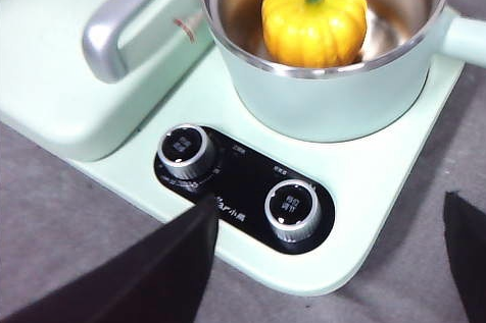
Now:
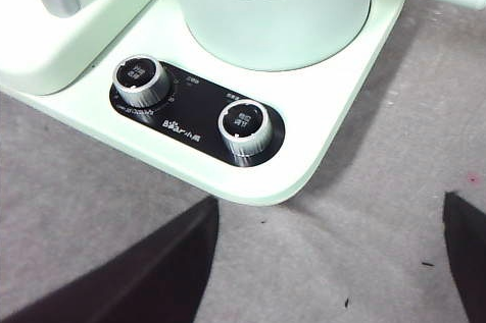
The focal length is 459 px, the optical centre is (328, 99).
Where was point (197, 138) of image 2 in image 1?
[242, 217]
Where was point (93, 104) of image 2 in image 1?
[136, 173]
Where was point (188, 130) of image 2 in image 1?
[233, 208]
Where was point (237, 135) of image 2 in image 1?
[284, 221]
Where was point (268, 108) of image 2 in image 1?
[317, 189]
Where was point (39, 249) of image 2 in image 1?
hidden
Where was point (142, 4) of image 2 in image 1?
[190, 62]
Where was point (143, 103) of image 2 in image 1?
[187, 175]
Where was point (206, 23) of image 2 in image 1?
[256, 95]
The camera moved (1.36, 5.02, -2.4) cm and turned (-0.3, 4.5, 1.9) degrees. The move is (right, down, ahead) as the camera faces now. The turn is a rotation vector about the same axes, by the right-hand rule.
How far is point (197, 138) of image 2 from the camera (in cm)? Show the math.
In image 1: (242, 217)
Lens distortion: small
With the camera's turn undone = (242, 217) rotated by (0.3, -4.5, -1.9) degrees = (208, 220)
Disparity in y = 220 − 138 = 82 px
Pixels from centre = 220 − 99 = 121 px
Depth = (focal length × move down − pixels from centre × move ahead) ÷ disparity = (459 × 5.02 − 121 × (-2.4)) ÷ 82 = (2304.18 − (-290.4)) ÷ 82 = 2594.58 ÷ 82 = 31.6 cm
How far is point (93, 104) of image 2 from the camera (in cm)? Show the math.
In image 1: (136, 173)
Lens distortion: small
With the camera's turn undone = (136, 173) rotated by (0.3, -4.5, -1.9) degrees = (95, 180)
Disparity in y = 180 − 104 = 76 px
Pixels from centre = 180 − 99 = 81 px
Depth = (focal length × move down − pixels from centre × move ahead) ÷ disparity = (459 × 5.02 − 81 × (-2.4)) ÷ 76 = (2304.18 − (-194.4)) ÷ 76 = 2498.58 ÷ 76 = 32.9 cm
